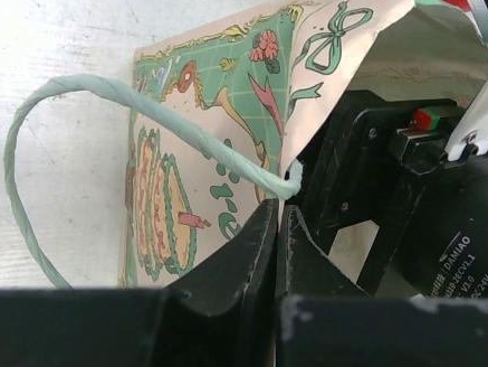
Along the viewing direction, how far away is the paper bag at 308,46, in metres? 0.145 m from the camera.
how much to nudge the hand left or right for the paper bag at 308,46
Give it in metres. About 0.009 m to the right.
